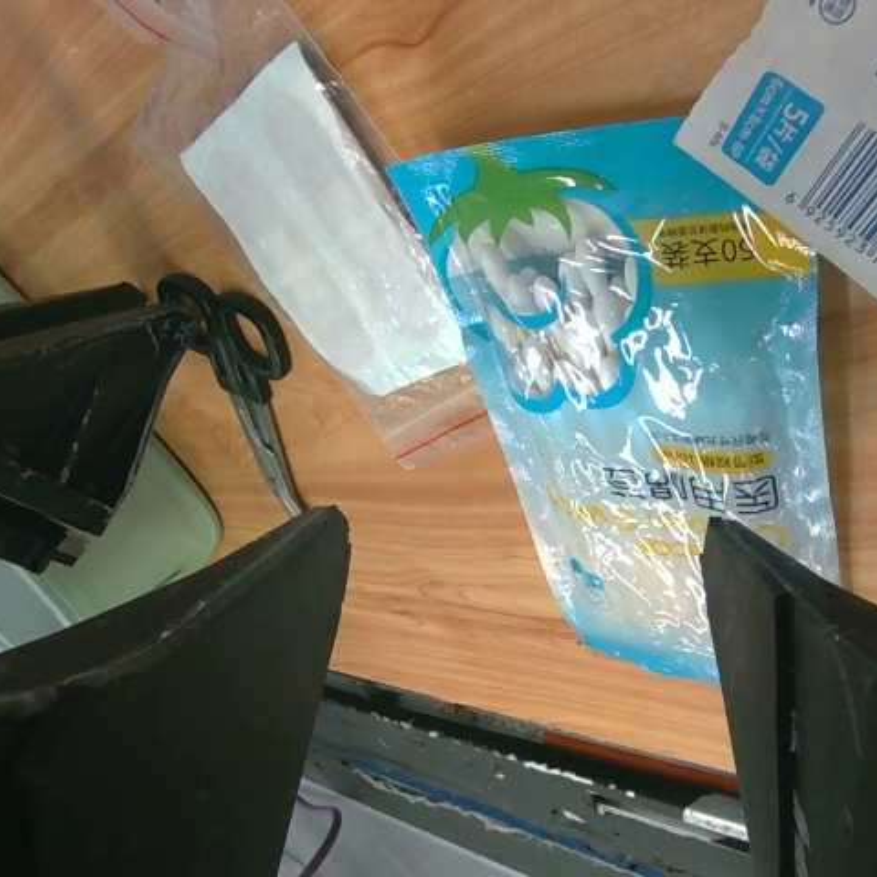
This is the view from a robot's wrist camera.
the blue label near 779,117 real width (inches)	0.4
front-most of the blue label near 779,117, the packet near 633,287	blue label
the red strip near 455,428 depth from viewpoint (inches)	9.4
